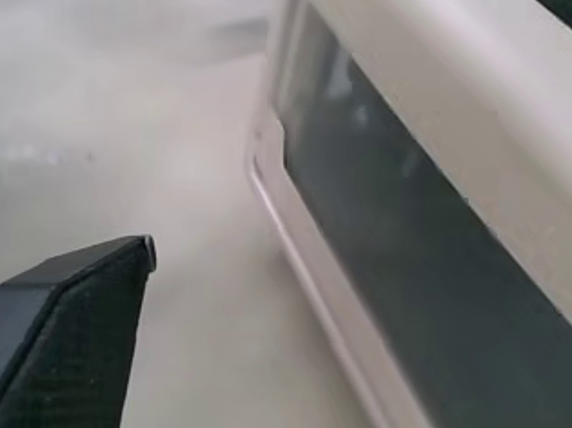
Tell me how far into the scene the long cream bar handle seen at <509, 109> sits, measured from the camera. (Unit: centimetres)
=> 10.5cm
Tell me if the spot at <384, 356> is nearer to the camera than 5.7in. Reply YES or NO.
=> NO
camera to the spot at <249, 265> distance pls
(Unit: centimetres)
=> 30.3cm
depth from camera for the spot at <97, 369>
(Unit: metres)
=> 0.084m
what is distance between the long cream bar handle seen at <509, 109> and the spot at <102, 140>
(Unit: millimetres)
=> 277mm
